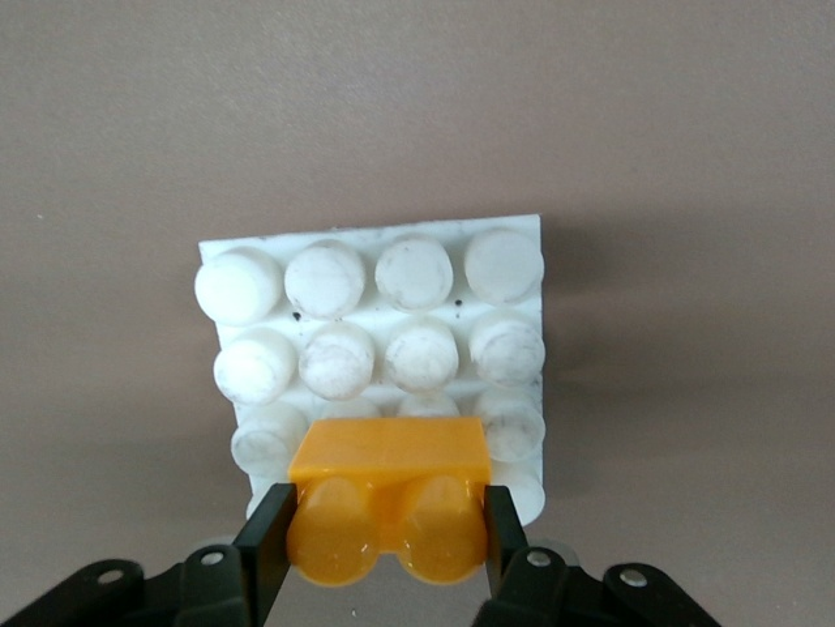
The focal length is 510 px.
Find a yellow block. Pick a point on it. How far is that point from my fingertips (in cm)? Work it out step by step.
Where the fingertips would meet: pixel (389, 510), depth ≈ 16.4 cm
Yellow block: pixel (386, 483), depth ≈ 15.8 cm
Ahead = object depth - fingertip depth = 15.8 - 16.4 = -0.6 cm
Right of the fingertips ≈ -0.1 cm
Down from the fingertips ≈ -1.1 cm
Straight-line distance = sqrt(ahead^2 + right^2 + down^2) = sqrt((-0.6)^2 + (-0.1)^2 + (-1.1)^2) = 1.3 cm
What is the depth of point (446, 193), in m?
0.189
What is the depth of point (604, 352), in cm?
21.1
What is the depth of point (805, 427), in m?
0.223
